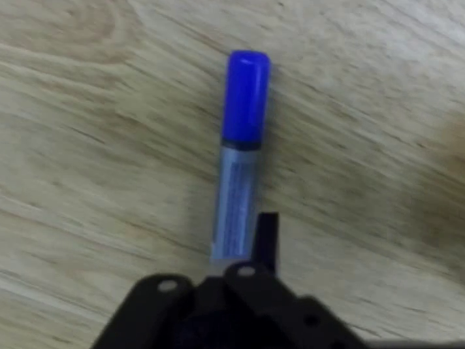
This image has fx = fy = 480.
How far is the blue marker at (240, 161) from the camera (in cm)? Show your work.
Real size: about 1.6 cm
Endpoints: (220, 160), (258, 163)
Apparent size = sqrt((258 - 220)^2 + (163 - 160)^2) = 38 px
Depth = focal length * real size / apparent size = 480 * 1.6 / 38 = 20.2 cm
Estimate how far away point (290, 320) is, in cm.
9.4
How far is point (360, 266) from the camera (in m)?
0.240
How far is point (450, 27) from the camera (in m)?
0.207
